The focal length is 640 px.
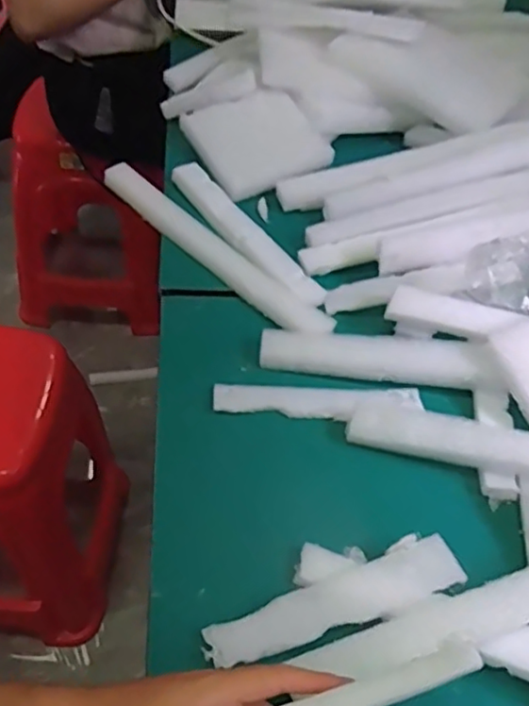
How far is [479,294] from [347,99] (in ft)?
1.138

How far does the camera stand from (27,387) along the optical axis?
2.951 ft

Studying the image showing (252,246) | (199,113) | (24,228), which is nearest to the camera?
(252,246)

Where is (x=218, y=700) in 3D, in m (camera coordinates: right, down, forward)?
(-0.025, 0.190, 0.326)

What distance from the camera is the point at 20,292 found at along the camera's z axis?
5.375 feet

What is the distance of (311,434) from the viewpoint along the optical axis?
0.538 metres

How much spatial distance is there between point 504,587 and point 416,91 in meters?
0.630

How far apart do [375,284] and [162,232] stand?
0.230 meters

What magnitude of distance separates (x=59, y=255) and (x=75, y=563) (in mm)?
1094

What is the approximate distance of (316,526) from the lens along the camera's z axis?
1.597ft

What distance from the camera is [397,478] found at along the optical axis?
0.520 metres

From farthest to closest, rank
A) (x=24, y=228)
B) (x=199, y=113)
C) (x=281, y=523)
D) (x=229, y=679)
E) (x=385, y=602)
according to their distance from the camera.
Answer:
(x=24, y=228), (x=199, y=113), (x=281, y=523), (x=385, y=602), (x=229, y=679)

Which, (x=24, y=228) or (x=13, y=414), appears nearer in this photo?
(x=13, y=414)

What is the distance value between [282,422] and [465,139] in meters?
0.418

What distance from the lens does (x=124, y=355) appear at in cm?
160.5

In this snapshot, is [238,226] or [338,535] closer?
[338,535]

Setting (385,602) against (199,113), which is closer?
(385,602)

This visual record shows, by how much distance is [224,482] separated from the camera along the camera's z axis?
19.51 inches

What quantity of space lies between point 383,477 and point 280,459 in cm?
8.4

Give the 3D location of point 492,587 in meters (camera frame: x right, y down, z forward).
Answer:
(0.144, 0.149, 0.404)

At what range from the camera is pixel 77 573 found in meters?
1.037

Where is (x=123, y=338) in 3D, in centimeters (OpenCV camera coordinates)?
(-36.7, -3.6, 163.6)

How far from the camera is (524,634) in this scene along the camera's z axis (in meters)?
0.411
